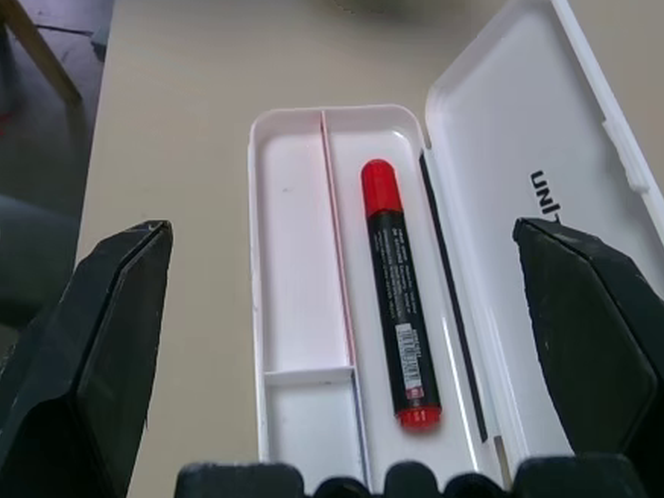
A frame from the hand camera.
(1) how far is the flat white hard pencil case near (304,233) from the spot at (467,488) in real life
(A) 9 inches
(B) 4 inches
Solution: A
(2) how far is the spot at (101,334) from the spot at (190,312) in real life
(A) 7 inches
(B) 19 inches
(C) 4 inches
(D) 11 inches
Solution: A
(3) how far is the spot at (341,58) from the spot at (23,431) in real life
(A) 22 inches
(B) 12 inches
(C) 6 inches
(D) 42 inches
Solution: B
